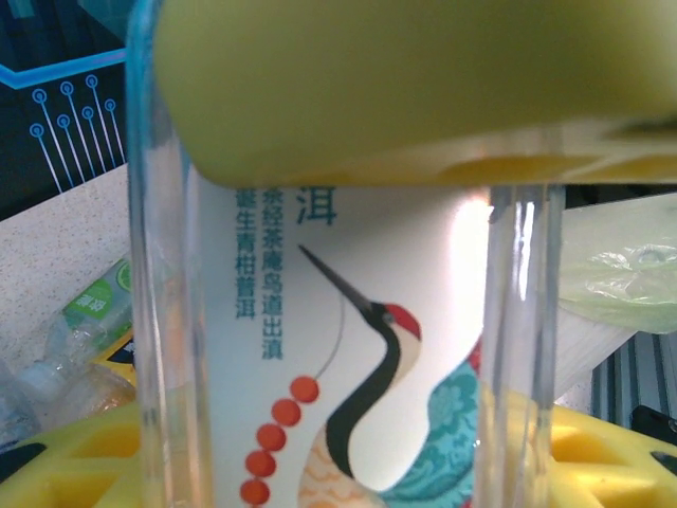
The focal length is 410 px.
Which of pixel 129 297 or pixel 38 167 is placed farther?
pixel 38 167

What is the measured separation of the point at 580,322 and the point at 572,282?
0.171ft

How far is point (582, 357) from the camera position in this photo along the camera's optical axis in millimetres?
313

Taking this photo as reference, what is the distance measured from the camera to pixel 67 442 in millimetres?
63

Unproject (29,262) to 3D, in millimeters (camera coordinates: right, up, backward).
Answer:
(-355, -11, -467)

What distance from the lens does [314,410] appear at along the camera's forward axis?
5.5cm

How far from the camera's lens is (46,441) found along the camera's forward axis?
0.06m

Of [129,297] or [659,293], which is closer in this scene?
[659,293]

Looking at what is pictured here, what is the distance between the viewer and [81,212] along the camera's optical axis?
545 millimetres

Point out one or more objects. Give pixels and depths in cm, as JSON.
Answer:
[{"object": "crane-label bottle", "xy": [349, 348], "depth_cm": 5.5}]

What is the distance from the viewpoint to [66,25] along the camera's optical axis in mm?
504

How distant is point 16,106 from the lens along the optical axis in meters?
0.49

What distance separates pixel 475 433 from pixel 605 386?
0.49 meters

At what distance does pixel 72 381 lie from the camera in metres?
0.33

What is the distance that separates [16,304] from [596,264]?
52.0 cm

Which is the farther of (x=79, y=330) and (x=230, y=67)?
(x=79, y=330)

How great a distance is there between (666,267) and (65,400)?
0.42 metres

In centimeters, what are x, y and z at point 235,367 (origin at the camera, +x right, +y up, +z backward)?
(-1.4, -1.5, -5.5)
